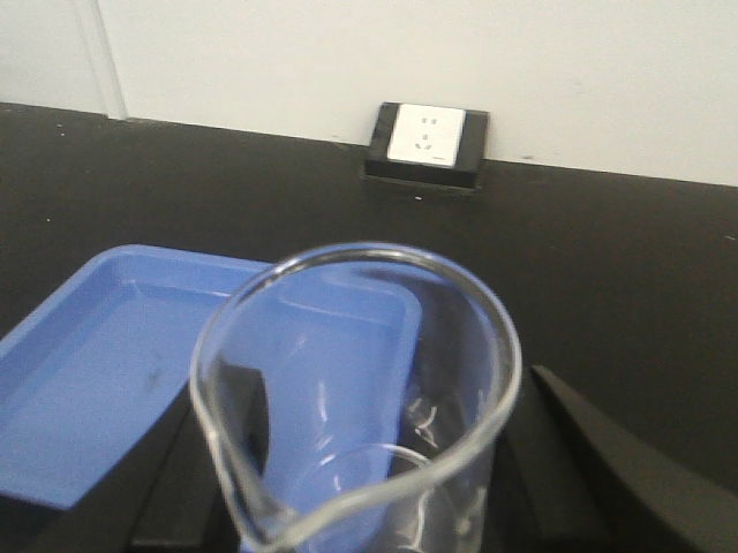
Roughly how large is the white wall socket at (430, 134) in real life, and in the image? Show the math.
Actual span ≈ 8.9 cm
Opposite edges: (392, 130), (460, 138)
Apparent span = sqrt((460 - 392)^2 + (138 - 130)^2) = 68 px
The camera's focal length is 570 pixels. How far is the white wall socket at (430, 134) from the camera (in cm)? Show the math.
Depth = focal length * actual span / apparent span = 570 * 8.9 / 68 = 74.6 cm
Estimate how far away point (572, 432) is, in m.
0.090
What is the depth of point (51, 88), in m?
0.941
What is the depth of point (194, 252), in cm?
56.0
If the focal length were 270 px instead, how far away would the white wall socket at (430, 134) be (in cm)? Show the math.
Depth = focal length * actual span / apparent span = 270 * 8.9 / 68 = 35.3 cm
